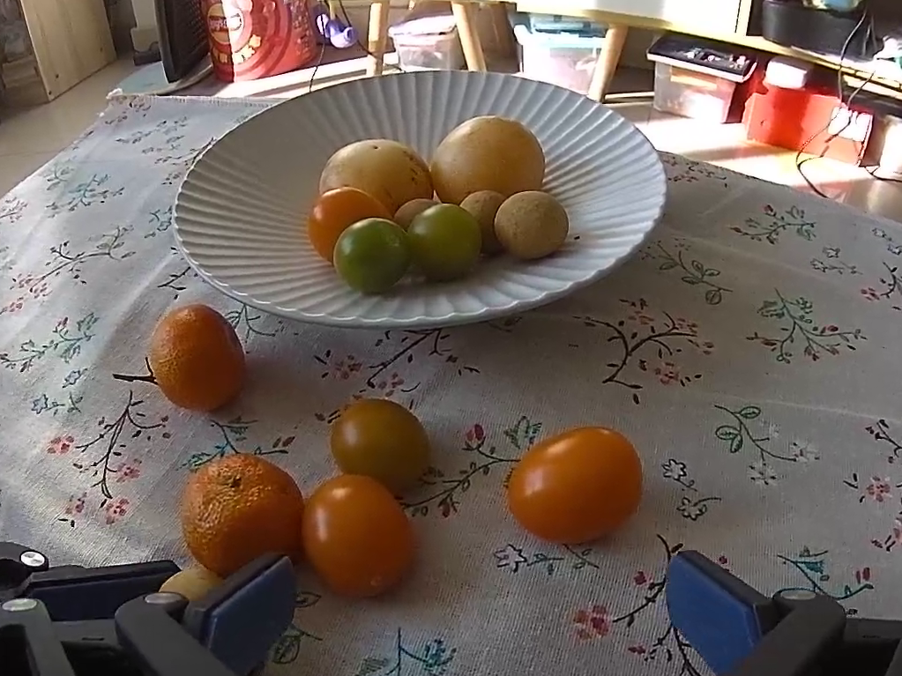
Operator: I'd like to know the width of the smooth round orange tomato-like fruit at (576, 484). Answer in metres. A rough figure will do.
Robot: 0.04m
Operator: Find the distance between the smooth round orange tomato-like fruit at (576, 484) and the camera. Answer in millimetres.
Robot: 173mm
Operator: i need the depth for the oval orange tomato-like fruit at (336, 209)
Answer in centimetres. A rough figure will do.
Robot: 24cm
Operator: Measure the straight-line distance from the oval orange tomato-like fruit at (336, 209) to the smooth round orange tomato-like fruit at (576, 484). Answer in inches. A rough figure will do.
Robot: 6in
